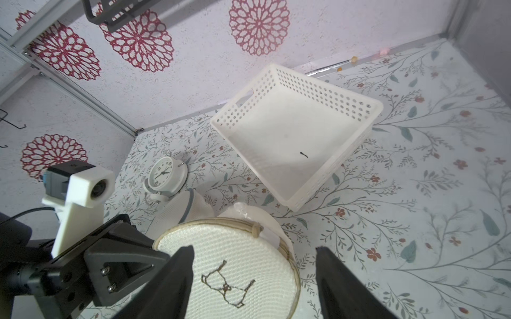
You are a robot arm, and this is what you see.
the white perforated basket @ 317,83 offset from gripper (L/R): Right: 149 millimeters
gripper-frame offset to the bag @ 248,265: Left: 5 millimeters, then down: 77 millimeters, then forward: 48 millimeters
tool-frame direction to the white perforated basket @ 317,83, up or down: Up
